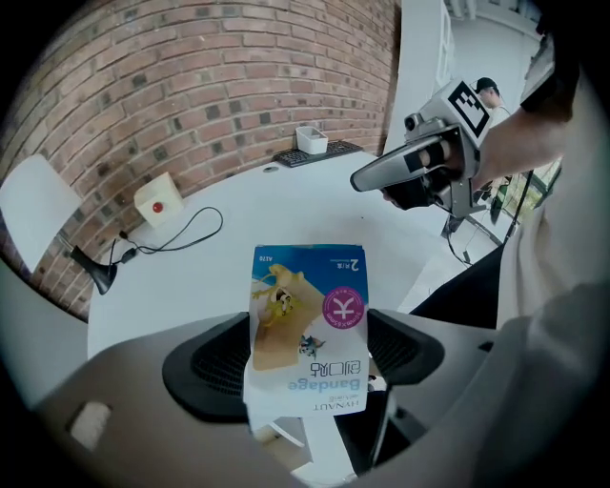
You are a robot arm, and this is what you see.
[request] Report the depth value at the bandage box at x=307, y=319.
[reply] That's 9.3 cm.
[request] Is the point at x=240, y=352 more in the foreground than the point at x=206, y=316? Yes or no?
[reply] yes
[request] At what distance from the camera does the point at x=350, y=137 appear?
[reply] Roughly 74.8 cm.
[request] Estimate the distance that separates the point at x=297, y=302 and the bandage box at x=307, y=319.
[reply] That's roughly 1.4 cm.
